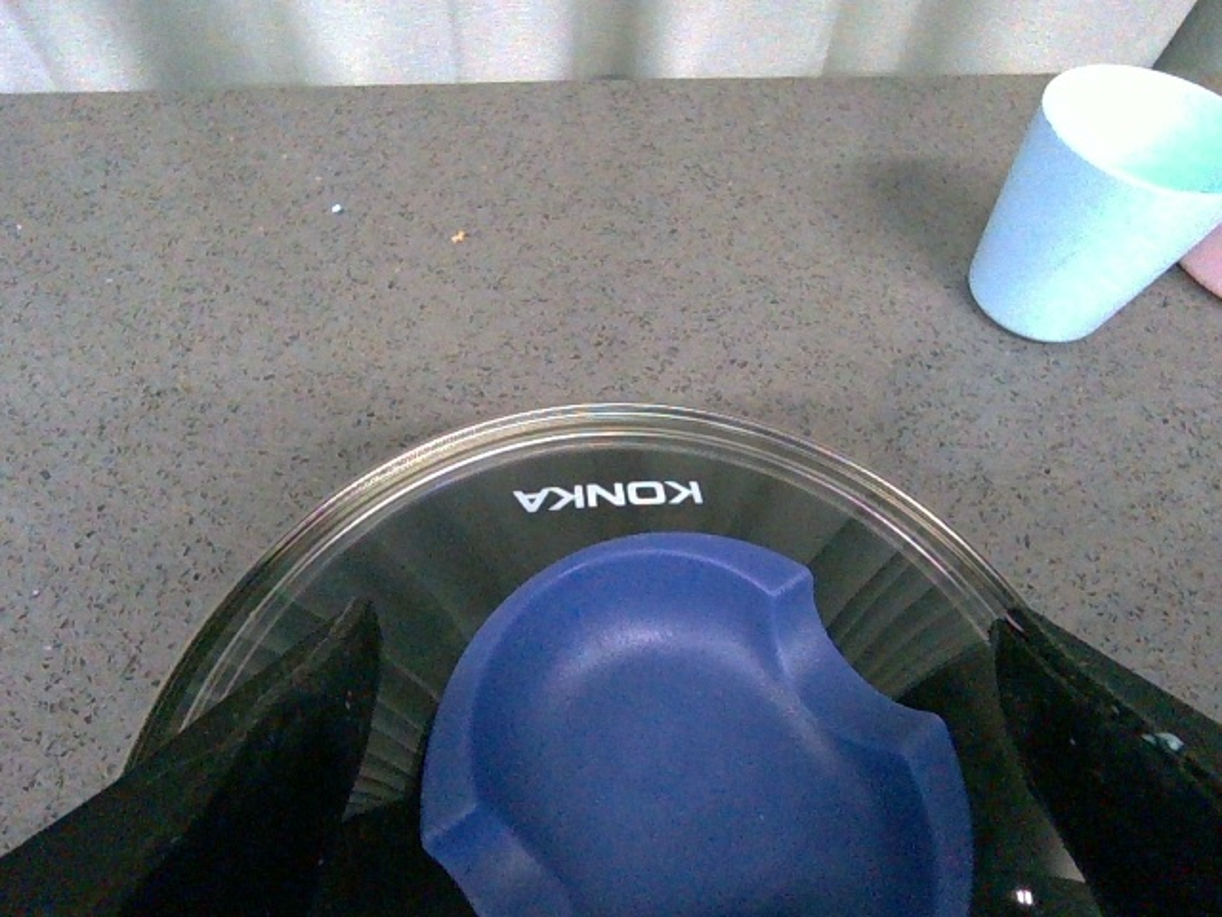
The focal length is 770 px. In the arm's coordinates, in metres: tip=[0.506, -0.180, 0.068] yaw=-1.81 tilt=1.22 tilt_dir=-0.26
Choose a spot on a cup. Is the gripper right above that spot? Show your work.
Cup: at (1114, 186)
Going straight down, the gripper lands at: (676, 630)
Error right in the picture ≈ 0.155 m
Error up in the picture ≈ 0.182 m
Picture right, in the arm's axes = (cos(yaw), sin(yaw)) = (cos(-1.81), sin(-1.81)) = (-0.237, -0.972)
Picture up, in the arm's axes = (-sin(yaw), cos(yaw)) = (0.972, -0.237)
Move = error right × picture right + error up × picture up = 0.155 × (-0.237, -0.972) + 0.182 × (0.972, -0.237) = (0.140, -0.194) m
Target = tip + move = (0.506, -0.180) + (0.140, -0.194) = (0.646, -0.374) m
Distance to move = √(0.140² + (-0.194)²) = 0.239 m
Lined up (within 0.02 m)? 0.239 ≥ 0.02, so no
